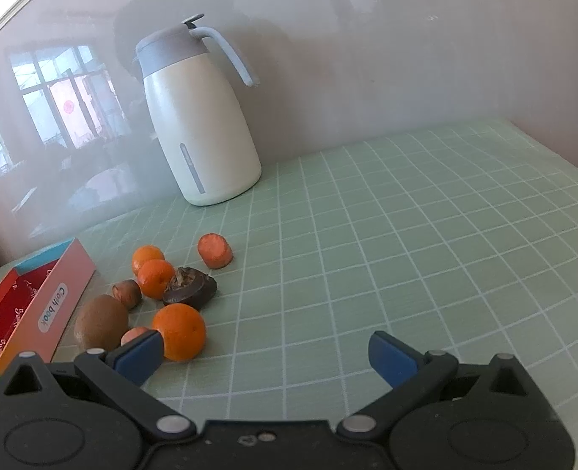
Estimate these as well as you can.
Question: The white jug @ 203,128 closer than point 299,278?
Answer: no

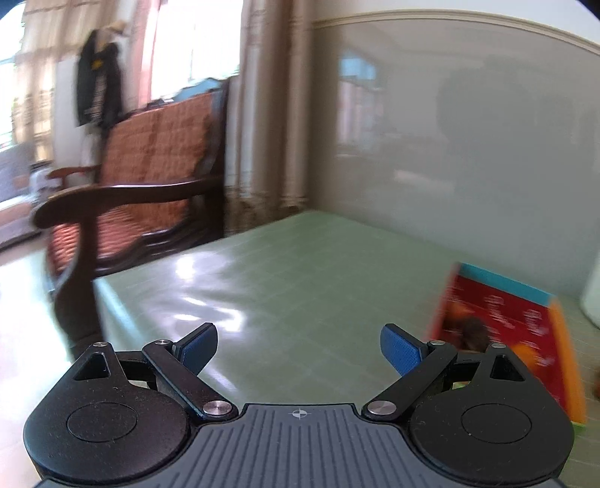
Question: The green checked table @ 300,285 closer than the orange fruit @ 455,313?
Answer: no

